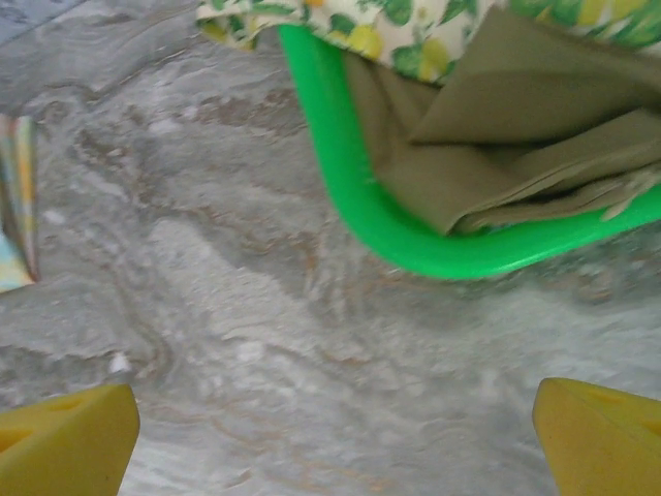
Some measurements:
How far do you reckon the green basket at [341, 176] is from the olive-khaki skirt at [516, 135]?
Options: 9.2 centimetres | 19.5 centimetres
9.2 centimetres

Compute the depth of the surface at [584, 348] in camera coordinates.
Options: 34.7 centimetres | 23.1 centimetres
23.1 centimetres

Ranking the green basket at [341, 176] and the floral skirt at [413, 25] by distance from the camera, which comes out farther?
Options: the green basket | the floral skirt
the floral skirt

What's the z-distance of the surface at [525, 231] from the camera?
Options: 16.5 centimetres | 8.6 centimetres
16.5 centimetres

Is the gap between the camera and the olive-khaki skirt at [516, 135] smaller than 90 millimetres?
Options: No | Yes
No

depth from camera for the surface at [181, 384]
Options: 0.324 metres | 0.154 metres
0.324 metres

